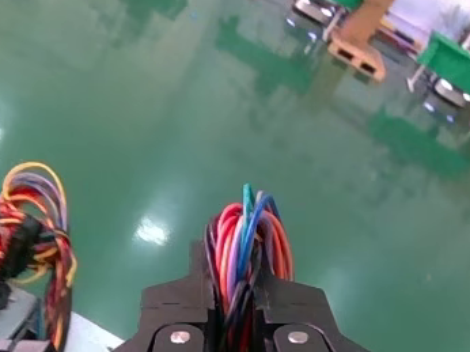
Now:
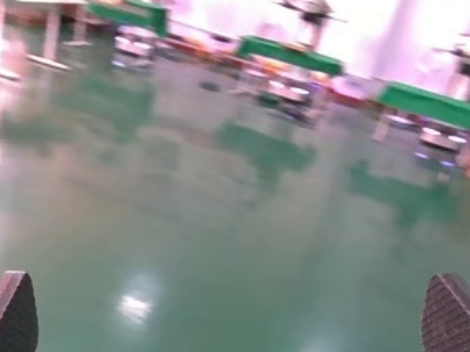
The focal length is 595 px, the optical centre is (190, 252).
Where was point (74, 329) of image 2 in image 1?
out of view
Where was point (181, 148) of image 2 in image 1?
out of view
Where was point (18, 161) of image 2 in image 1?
out of view
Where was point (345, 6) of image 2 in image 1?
out of view
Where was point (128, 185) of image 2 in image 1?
out of view
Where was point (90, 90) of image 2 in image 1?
out of view
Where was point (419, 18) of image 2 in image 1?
out of view
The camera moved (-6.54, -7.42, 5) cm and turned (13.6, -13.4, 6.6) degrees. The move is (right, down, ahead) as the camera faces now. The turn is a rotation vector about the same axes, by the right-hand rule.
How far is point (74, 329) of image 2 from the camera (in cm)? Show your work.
Same point in image 1: out of view, so can't triangulate
Depth ≈ 205.0 cm
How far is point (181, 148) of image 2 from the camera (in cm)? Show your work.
Same point in image 1: out of view, so can't triangulate
Depth ≈ 385.9 cm
